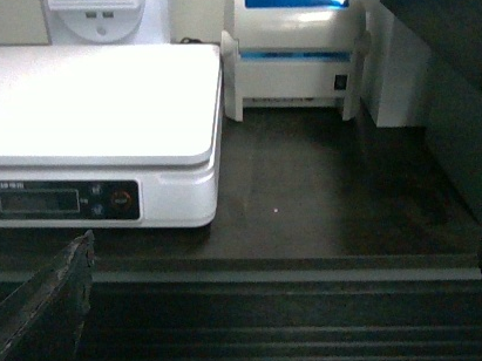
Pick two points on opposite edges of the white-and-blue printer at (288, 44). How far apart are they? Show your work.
Actual span ≈ 17.8 cm
Endpoints: (221, 45), (367, 43)
Span in the image = sqrt((367 - 221)^2 + (45 - 43)^2) = 146 px
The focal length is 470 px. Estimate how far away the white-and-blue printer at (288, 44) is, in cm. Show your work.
Distance from the camera = focal length * actual span / span in the image = 470 * 17.8 / 146 = 57.3 cm
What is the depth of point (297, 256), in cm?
41.1
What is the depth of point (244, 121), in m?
0.63
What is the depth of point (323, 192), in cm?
49.1
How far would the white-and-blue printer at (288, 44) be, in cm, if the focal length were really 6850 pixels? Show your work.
Distance from the camera = focal length * actual span / span in the image = 6850 * 17.8 / 146 = 835.1 cm
